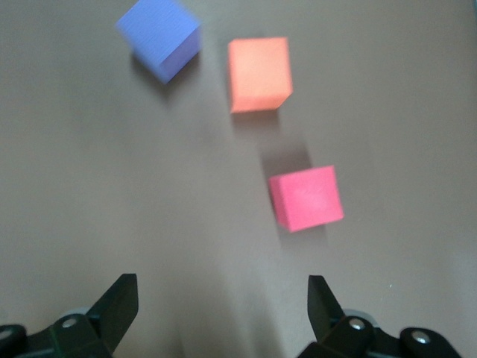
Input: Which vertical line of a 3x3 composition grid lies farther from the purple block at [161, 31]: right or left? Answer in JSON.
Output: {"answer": "right"}
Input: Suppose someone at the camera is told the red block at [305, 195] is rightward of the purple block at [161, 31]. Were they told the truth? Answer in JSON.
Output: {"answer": "yes"}
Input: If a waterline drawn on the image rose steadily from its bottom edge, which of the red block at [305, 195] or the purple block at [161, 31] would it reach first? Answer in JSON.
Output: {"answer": "the red block"}
